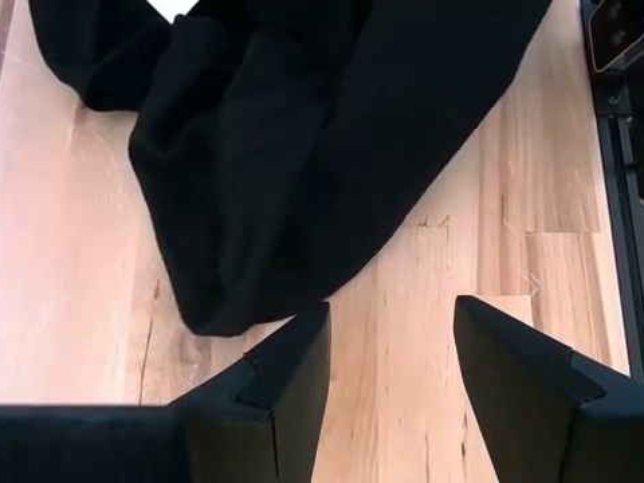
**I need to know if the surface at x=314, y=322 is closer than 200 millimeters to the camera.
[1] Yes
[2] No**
1

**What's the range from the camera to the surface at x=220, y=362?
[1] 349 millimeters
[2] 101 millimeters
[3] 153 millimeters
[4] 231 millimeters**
4

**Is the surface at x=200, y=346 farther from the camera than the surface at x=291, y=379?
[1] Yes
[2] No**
1

